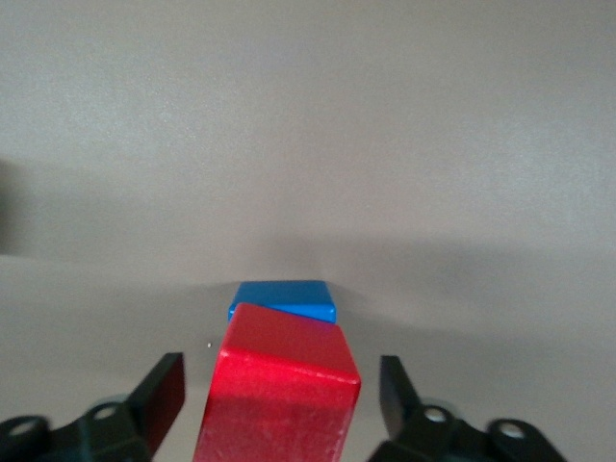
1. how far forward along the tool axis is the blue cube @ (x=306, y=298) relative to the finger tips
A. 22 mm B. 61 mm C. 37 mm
A. 22 mm
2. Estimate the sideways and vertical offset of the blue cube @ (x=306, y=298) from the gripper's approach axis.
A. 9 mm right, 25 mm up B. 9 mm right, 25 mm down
A. 9 mm right, 25 mm up
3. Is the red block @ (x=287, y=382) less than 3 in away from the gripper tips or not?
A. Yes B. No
A. Yes
